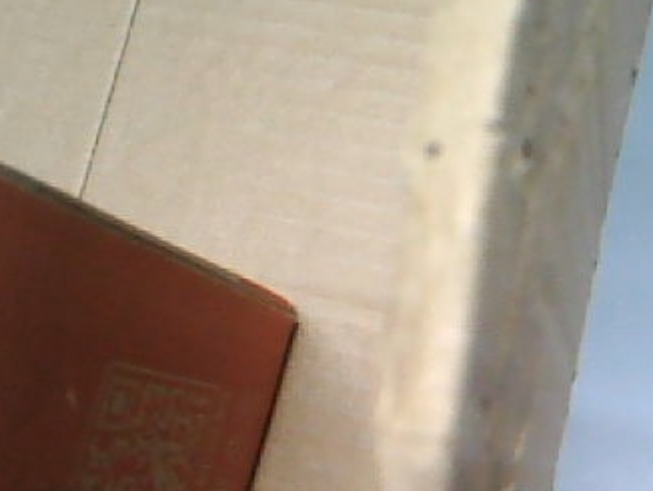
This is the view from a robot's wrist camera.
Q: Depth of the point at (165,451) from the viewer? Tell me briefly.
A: It's 23.8 cm away.
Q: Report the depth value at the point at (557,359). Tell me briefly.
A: About 15.9 cm from the camera.
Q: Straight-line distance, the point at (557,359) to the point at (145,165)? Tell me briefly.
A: Just about 17.3 cm.
